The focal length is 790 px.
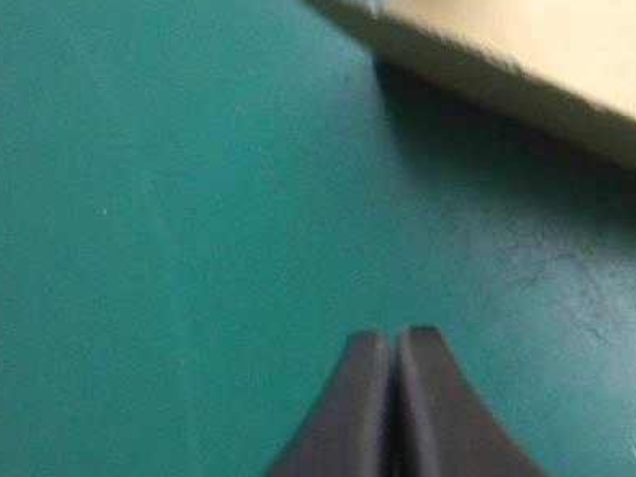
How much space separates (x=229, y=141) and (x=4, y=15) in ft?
0.71

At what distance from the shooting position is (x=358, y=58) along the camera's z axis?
0.40 meters

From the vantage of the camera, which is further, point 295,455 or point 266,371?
point 266,371

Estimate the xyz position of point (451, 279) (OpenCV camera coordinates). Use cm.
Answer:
(5.8, 1.8, 34.2)

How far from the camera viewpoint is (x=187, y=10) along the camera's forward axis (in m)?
0.46

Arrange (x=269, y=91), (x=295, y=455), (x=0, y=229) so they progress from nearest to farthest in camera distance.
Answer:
1. (x=295, y=455)
2. (x=269, y=91)
3. (x=0, y=229)

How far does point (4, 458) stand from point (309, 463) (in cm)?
38.6

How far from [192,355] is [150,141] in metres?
0.13

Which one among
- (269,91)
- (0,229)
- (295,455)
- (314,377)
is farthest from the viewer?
(0,229)

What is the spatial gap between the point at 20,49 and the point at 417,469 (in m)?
0.50

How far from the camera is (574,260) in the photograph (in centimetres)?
32.1

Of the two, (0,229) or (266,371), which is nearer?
(266,371)

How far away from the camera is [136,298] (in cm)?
41.8

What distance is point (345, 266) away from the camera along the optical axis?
0.37 meters

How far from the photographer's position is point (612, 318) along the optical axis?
1.008 feet

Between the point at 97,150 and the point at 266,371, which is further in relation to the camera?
the point at 97,150

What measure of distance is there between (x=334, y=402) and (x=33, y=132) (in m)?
0.44

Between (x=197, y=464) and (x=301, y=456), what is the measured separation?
30.4cm

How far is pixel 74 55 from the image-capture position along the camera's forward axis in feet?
1.62

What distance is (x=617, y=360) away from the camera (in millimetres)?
303

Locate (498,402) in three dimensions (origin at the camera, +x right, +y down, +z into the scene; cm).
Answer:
(7.2, 6.5, 31.9)

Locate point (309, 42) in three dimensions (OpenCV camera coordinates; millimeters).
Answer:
(-4, -103, 416)

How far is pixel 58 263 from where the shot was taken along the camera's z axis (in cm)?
44.9
